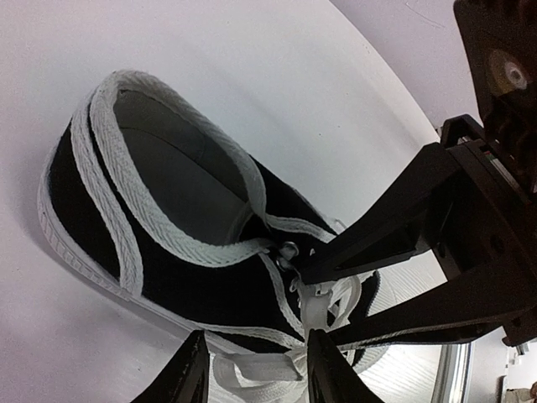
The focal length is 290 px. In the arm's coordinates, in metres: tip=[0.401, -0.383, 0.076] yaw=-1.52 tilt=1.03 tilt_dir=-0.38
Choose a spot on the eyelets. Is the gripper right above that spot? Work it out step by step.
Eyelets: at (288, 250)
Going straight down, the gripper lands at: (228, 341)
Offset right in the image ~ 0.018 m
Offset up in the image ~ 0.039 m
Image right, in the arm's axes = (cos(yaw), sin(yaw)) = (cos(-1.52), sin(-1.52)) = (0.051, -0.999)
Image up, in the arm's axes = (-sin(yaw), cos(yaw)) = (0.999, 0.051)
Move = offset right * image right + offset up * image up = 0.018 * (0.051, -0.999) + 0.039 * (0.999, 0.051) = (0.040, -0.016) m
New position = tip + move = (0.401, -0.383) + (0.040, -0.016) = (0.441, -0.399) m
Distance to move = sqrt(0.040**2 + (-0.016)**2) = 0.043 m
Lined up (within 0.02 m)? 0.043 >= 0.02, so no
